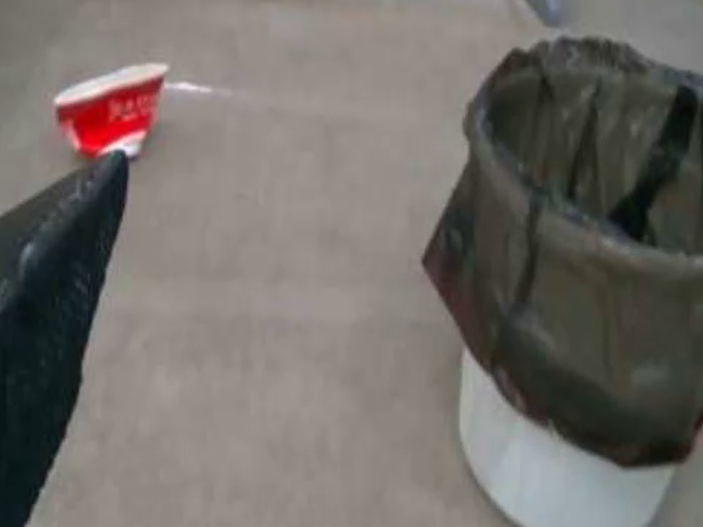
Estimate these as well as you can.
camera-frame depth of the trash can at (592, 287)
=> About 18.6 in.
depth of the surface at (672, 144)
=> About 25.1 in.
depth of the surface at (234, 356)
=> About 27.6 in.
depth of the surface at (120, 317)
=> About 28.4 in.
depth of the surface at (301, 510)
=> About 23.2 in.
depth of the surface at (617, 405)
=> About 19.9 in.
